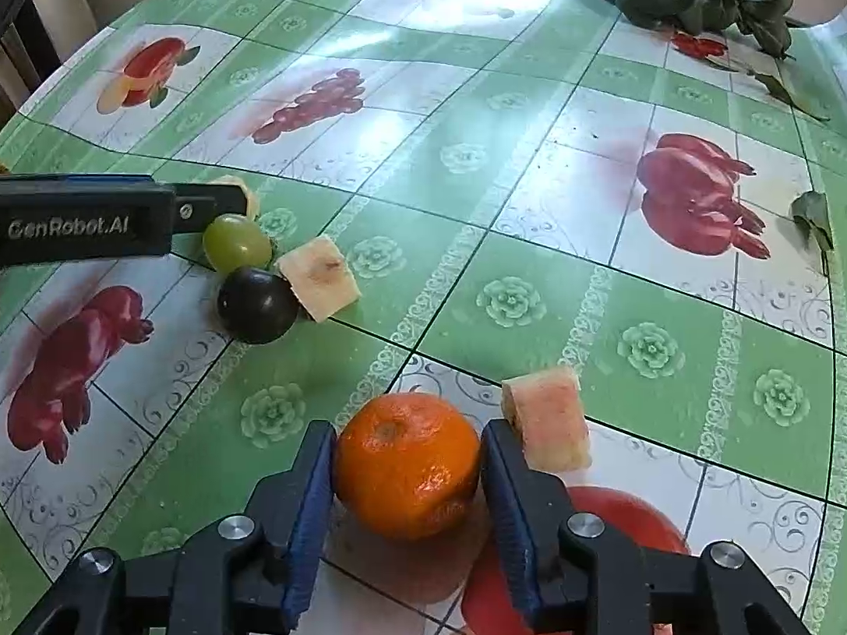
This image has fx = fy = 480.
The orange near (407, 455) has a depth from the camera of 4 inches.
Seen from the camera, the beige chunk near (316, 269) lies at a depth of 6 inches.
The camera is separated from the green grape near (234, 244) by 7 inches.
